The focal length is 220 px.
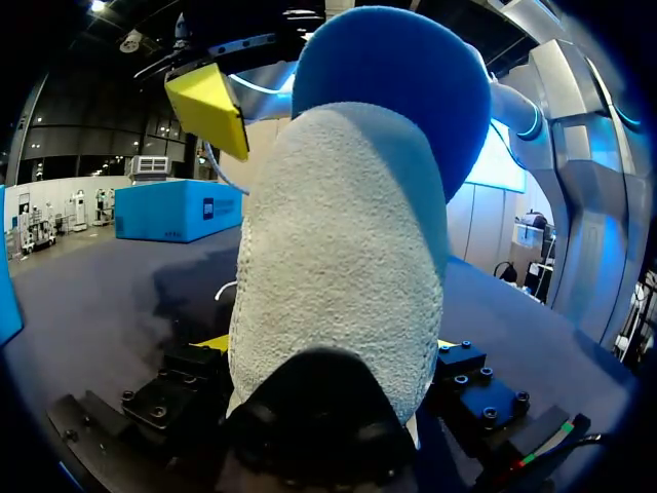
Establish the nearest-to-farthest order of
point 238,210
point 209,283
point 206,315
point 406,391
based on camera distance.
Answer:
point 406,391
point 206,315
point 209,283
point 238,210

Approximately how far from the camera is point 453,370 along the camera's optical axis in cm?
6.1

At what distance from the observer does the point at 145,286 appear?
193 millimetres

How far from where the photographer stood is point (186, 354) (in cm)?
6.1

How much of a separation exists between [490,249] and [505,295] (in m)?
2.49

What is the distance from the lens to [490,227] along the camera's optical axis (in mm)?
2015

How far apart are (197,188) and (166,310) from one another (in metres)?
0.37

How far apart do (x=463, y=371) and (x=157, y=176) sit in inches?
138.26

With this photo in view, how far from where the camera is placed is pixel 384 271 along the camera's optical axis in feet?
0.17

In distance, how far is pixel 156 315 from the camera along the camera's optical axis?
146mm

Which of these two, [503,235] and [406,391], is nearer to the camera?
[406,391]

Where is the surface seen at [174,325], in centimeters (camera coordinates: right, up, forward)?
(-12.8, -6.2, 14.2)

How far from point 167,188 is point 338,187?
0.50 m

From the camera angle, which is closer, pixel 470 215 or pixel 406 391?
pixel 406 391

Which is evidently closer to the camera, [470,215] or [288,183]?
[288,183]

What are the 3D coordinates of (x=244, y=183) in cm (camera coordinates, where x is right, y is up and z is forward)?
(-103.0, 85.4, 249.3)

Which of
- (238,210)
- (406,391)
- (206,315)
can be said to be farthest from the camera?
(238,210)

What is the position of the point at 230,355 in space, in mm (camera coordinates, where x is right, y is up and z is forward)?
(-31, -34, 59)

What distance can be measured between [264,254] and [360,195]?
3.0cm

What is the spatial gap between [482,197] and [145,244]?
277.3cm

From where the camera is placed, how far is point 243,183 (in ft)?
8.18

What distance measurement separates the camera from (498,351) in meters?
0.13

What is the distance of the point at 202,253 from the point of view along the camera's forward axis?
35.3cm
